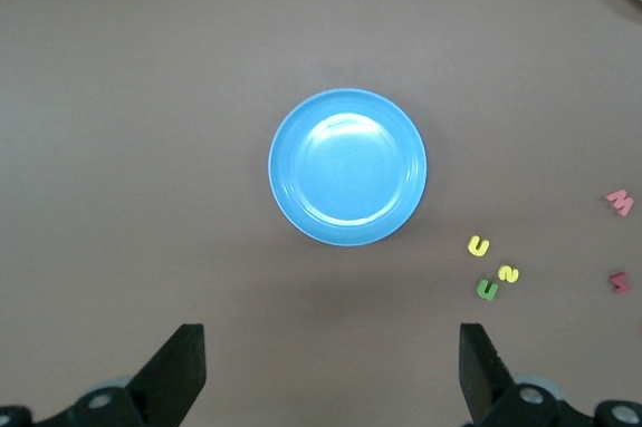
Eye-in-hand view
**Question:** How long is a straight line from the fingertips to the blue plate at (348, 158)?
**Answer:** Approximately 405mm.

